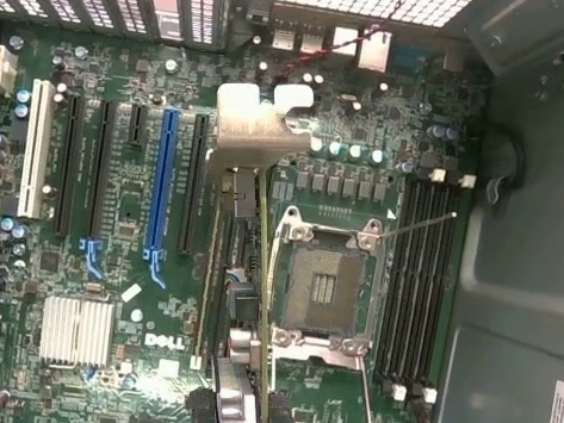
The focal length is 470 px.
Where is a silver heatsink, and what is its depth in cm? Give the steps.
Position in the image: (75, 330)
Opposite edges: (42, 326), (112, 333)
Apparent size = sqrt((112 - 42)**2 + (333 - 326)**2) = 70 px
True size ~ 4.6 cm
Depth = focal length * true size / apparent size = 470 * 4.6 / 70 = 30.9 cm
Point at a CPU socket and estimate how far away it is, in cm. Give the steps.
Position in the image: (324, 285)
Opposite edges: (313, 358), (331, 228)
Apparent size = sqrt((331 - 313)**2 + (358 - 228)**2) = 131 px
True size ~ 8.7 cm
Depth = focal length * true size / apparent size = 470 * 8.7 / 131 = 31.2 cm
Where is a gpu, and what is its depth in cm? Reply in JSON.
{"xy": [243, 243], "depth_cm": 31.0}
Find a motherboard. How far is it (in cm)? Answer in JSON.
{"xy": [116, 278], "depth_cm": 31.1}
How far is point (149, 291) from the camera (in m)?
0.312
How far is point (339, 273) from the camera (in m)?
0.315
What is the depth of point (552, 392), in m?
0.227
